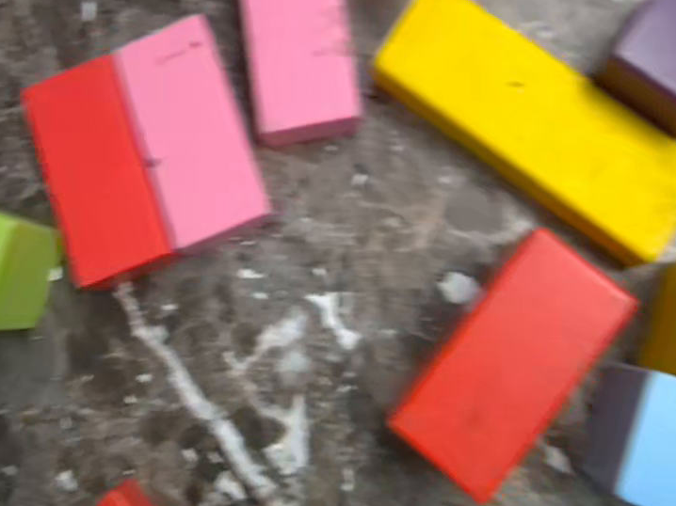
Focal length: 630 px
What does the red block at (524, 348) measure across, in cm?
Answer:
~3.0 cm.
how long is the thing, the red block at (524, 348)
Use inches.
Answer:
~2.3 in.
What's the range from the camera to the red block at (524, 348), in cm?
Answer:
~15.3 cm.
